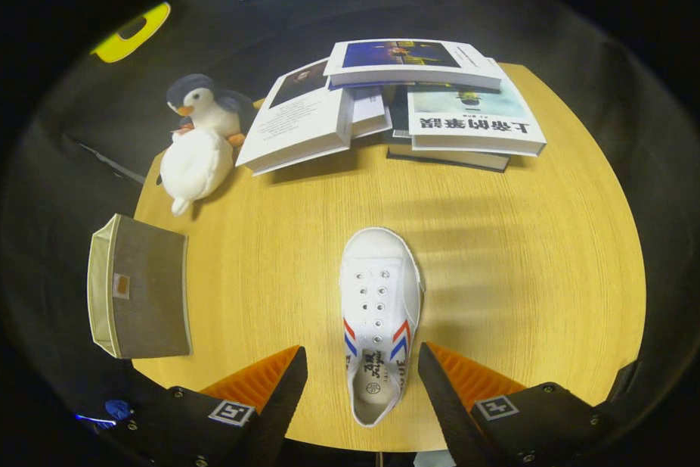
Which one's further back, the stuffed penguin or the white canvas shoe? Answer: the stuffed penguin
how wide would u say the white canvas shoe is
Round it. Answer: 3in
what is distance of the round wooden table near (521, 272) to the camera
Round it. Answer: 10in
